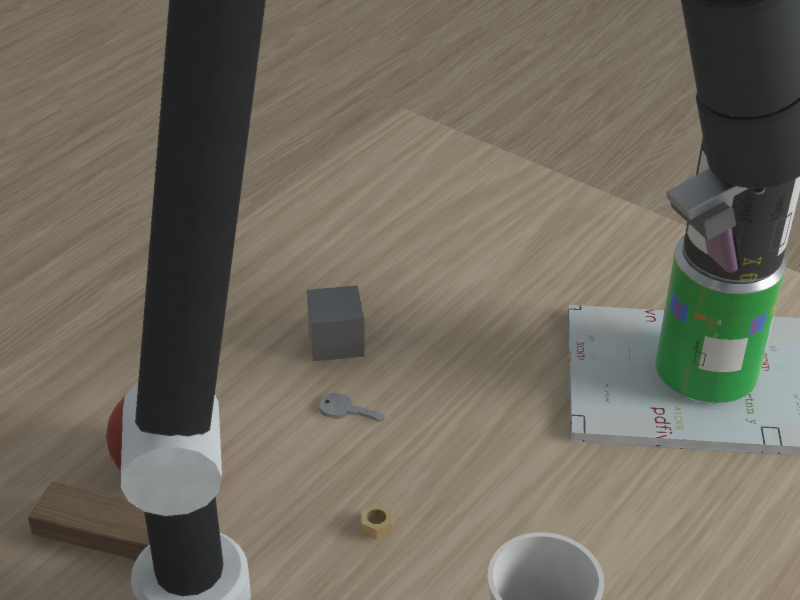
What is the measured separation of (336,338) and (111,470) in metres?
0.188

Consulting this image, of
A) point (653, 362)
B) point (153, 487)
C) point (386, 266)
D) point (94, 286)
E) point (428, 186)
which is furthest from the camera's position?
point (94, 286)

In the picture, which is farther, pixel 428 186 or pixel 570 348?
pixel 428 186

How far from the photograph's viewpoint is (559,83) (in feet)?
10.033

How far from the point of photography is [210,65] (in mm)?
577

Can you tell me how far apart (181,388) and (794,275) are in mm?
589

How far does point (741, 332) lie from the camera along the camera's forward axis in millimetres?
917

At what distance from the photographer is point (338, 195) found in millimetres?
1171

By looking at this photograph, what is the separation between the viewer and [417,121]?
1.262 meters

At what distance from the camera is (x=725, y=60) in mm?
608

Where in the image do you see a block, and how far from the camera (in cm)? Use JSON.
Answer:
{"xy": [90, 520], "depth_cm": 86.6}

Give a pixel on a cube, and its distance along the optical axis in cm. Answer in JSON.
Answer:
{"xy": [336, 323], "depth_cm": 98.8}

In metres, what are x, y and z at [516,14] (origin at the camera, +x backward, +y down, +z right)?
(-3.304, -0.695, 0.284)

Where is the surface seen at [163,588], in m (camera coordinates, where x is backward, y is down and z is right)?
(-0.804, 0.171, -0.140)

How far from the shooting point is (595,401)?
0.965m

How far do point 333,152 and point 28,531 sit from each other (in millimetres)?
2011

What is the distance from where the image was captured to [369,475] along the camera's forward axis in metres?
0.922

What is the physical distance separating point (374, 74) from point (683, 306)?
223.3 centimetres

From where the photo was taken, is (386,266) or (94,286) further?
(94,286)
